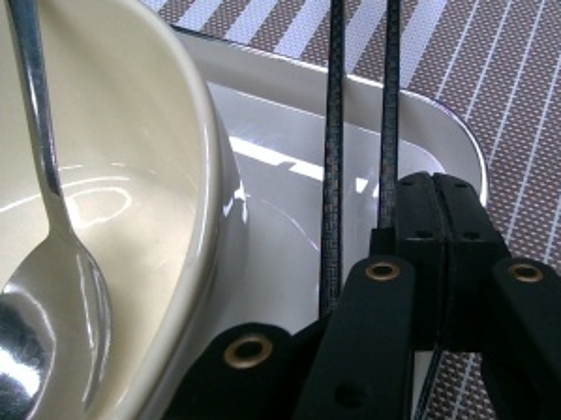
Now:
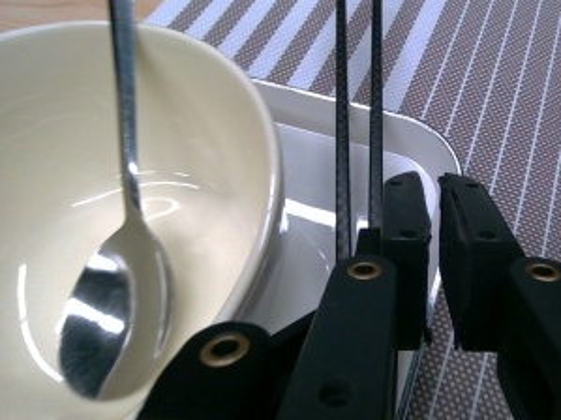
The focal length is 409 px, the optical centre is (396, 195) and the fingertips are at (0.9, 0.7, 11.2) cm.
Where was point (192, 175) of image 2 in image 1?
[131, 164]
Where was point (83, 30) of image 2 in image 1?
out of view
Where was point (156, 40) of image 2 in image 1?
out of view
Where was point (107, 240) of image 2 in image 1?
[27, 256]
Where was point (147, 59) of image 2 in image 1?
[55, 10]
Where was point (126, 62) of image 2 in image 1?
[26, 21]
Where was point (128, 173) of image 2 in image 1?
[43, 171]
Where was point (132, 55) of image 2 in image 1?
[32, 8]
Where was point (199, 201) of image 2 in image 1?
[151, 197]
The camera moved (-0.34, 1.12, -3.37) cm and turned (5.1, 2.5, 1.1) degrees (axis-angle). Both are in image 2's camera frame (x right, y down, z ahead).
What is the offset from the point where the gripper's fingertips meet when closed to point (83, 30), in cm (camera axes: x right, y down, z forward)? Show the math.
In image 1: out of view, so can't triangulate
Depth: about 11.8 cm
Right of the camera = (x - centre x) * depth / focal length = (83 - 396) * 11.8 / 409 = -9.0 cm
Down from the camera = (y - centre y) * depth / focal length = (30 - 195) * 11.8 / 409 = -4.8 cm
Offset = (right, down, depth) - fingertips = (-9.0, -4.8, 11.8) - (0.9, 0.7, 11.2) = (-9.9, -5.5, 0.6) cm
Is that point where the fingertips would close? no
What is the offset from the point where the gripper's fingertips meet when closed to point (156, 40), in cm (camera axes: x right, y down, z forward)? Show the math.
In image 1: out of view, so can't triangulate
Depth: about 11.8 cm
Right of the camera = (x - centre x) * depth / focal length = (156 - 396) * 11.8 / 409 = -6.9 cm
Down from the camera = (y - centre y) * depth / focal length = (40 - 195) * 11.8 / 409 = -4.5 cm
Offset = (right, down, depth) - fingertips = (-6.9, -4.5, 11.8) - (0.9, 0.7, 11.2) = (-7.8, -5.2, 0.6) cm
Is that point where the fingertips would close? no
